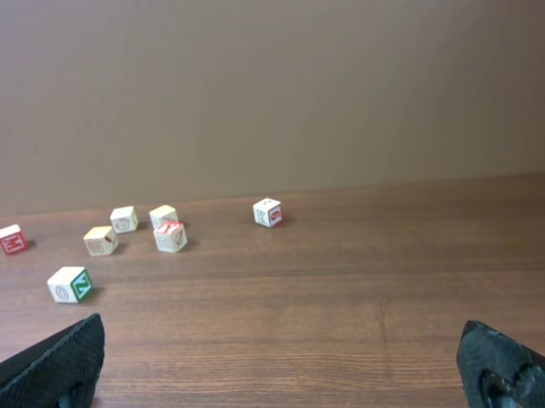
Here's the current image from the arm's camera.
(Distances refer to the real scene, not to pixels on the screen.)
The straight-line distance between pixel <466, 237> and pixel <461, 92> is 9.5in.
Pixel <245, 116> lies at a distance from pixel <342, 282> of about 12.5in.
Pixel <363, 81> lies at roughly 21.8in from the camera.
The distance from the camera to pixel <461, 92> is 21.8in.
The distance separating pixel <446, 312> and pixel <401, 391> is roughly 4.0in.
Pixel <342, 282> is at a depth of 15.8in.
